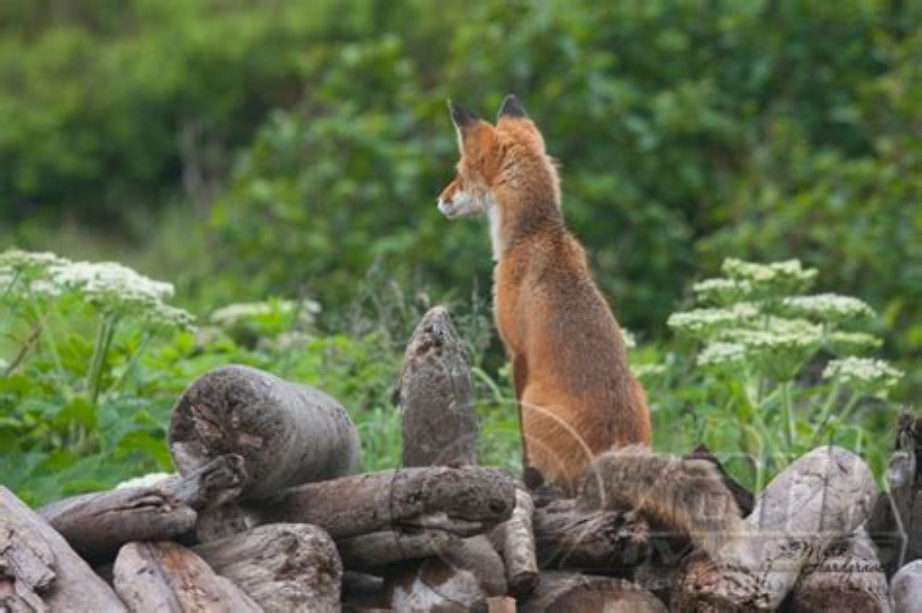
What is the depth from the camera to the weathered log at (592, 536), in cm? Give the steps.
Edge pixels: (535, 536), (651, 546)
Actual span across the line of sight ~ 28.9 cm
Span in pixels = sqrt((651 - 535)**2 + (546 - 536)**2) = 116 px
Focal length ~ 3720 px
Distance = focal length * actual span / span in pixels = 3720 * 28.9 / 116 = 926.8 cm
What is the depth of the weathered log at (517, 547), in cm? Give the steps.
Edge pixels: (517, 482), (524, 597)
Actual span across the line of sight ~ 27.7 cm
Span in pixels = sqrt((524 - 517)**2 + (597 - 482)**2) = 115 px
Distance = focal length * actual span / span in pixels = 3720 * 27.7 / 115 = 896.0 cm
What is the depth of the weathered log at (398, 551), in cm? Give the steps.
Edge pixels: (343, 561), (460, 537)
Actual span across the line of sight ~ 27.6 cm
Span in pixels = sqrt((460 - 343)**2 + (561 - 537)**2) = 119 px
Distance = focal length * actual span / span in pixels = 3720 * 27.6 / 119 = 862.8 cm
